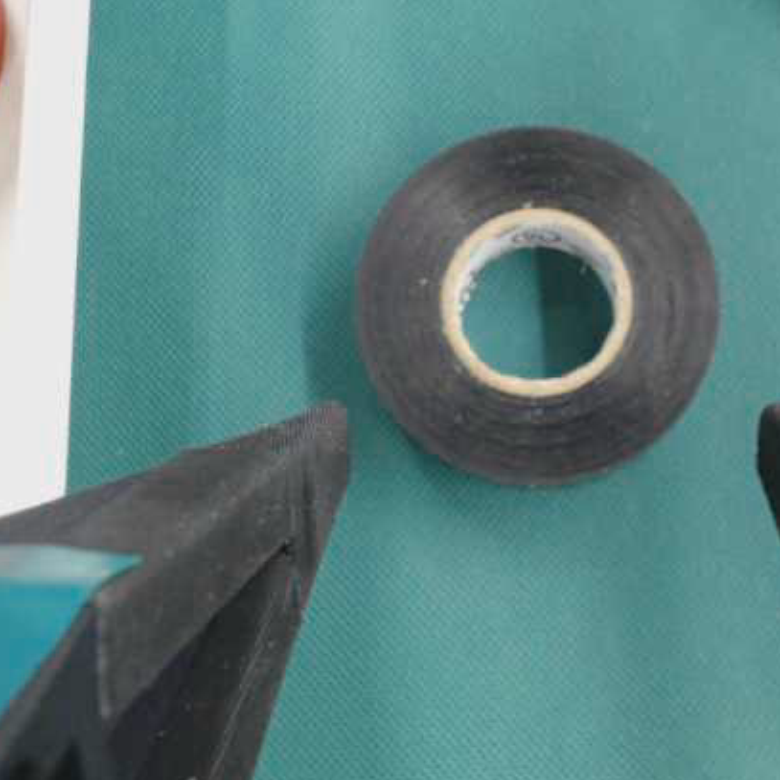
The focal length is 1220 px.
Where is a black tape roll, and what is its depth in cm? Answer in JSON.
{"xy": [503, 192], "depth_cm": 23.6}
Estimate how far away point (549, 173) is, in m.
0.236
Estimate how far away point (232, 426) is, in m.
0.248
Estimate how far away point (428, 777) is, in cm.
23.6
